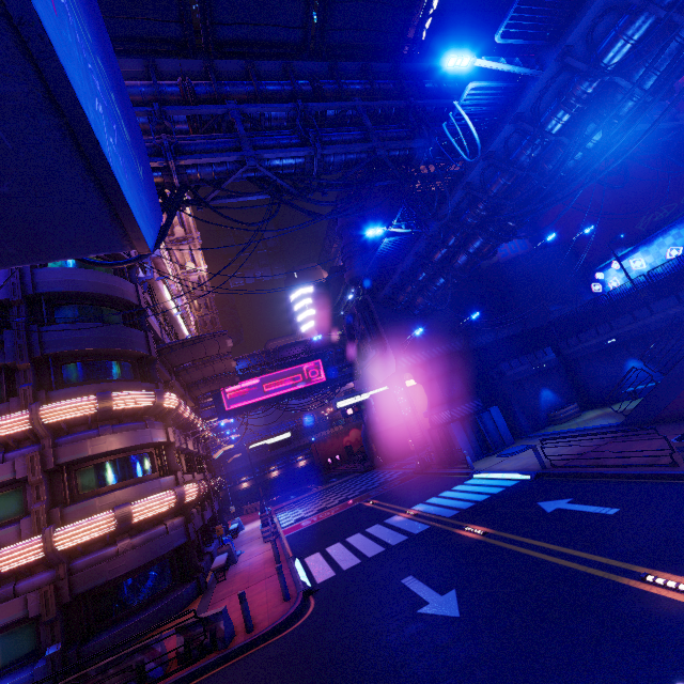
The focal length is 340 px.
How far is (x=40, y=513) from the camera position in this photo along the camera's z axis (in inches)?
493

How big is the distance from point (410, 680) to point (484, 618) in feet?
6.55

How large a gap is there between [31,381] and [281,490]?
153 ft

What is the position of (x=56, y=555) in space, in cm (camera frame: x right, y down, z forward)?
(-1014, 756, 1213)

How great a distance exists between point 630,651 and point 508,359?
2488 centimetres

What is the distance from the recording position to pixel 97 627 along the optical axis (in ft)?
41.0

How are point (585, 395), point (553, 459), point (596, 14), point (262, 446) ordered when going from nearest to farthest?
point (596, 14), point (553, 459), point (585, 395), point (262, 446)

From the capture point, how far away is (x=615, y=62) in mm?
9078

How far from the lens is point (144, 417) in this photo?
16484 mm

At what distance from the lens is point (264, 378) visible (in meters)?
40.2

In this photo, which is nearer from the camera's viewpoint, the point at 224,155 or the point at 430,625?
the point at 430,625

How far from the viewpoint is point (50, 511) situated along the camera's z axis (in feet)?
41.8

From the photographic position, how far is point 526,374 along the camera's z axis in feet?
82.9

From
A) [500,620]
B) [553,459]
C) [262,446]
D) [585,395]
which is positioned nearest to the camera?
[500,620]

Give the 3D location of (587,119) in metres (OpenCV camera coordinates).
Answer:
(7.90, -7.18, 11.02)

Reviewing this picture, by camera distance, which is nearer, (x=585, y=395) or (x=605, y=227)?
(x=585, y=395)

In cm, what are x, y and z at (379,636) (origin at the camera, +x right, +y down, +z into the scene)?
(87, 675, 784)

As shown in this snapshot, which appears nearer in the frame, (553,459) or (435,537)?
(435,537)

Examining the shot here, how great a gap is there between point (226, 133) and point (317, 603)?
1698 cm

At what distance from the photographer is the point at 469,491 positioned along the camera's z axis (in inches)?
658

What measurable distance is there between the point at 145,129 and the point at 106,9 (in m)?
3.27

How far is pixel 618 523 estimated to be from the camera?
889cm

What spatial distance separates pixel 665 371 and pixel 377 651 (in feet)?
76.8
